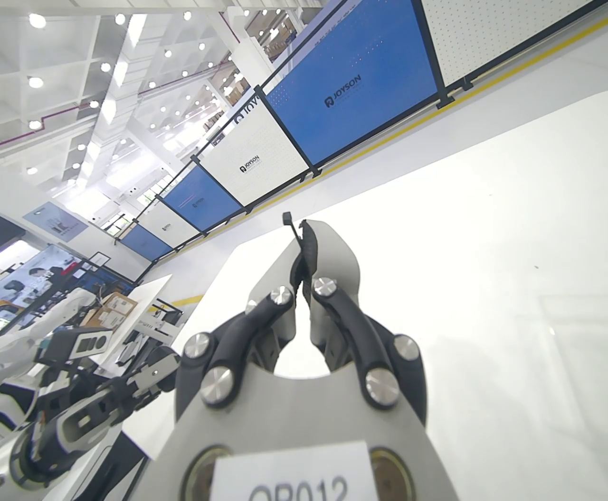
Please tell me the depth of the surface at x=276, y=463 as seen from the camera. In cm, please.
4.6cm
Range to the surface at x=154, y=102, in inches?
184.6in
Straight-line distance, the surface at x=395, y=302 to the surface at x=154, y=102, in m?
6.474m
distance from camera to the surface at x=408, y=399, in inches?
2.4in
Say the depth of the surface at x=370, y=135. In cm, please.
208.6cm
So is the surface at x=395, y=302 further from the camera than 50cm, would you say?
No
